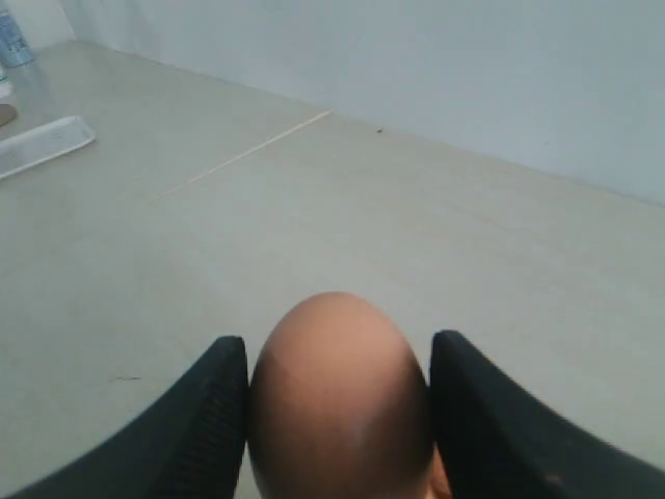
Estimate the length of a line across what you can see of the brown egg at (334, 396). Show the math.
Actual span ≈ 3.8 cm
Edges: (250, 396), (427, 396)
Span in pixels = 427 - 250 = 177 px
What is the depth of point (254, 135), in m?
0.77
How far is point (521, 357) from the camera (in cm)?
35.0
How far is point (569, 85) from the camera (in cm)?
45.9
